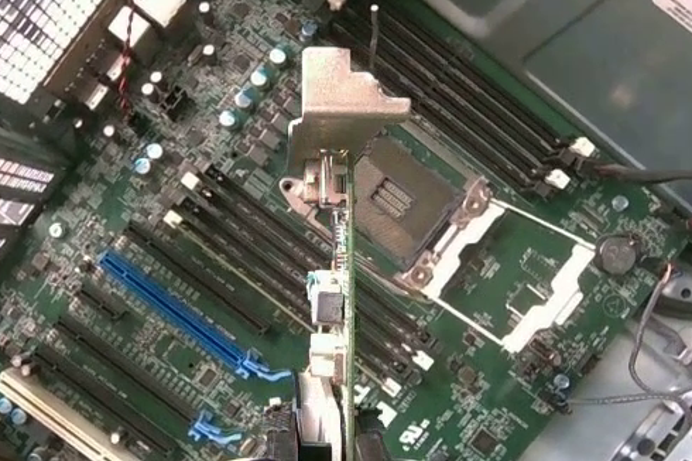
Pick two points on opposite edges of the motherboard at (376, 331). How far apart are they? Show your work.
Physical size ≈ 28.9 cm
Opposite edges: (89, 136), (533, 438)
Size in the image = √((533 - 89)² + (438 - 136)²) = 537 px
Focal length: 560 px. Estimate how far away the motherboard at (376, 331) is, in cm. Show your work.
Distance = focal length · physical size / size in the image = 560 · 28.9 / 537 = 30.1 cm
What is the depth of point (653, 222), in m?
0.299
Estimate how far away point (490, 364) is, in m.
0.300
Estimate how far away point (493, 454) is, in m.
0.302
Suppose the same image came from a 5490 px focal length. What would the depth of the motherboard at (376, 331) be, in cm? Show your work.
Distance = focal length · physical size / size in the image = 5490 · 28.9 / 537 = 295.5 cm
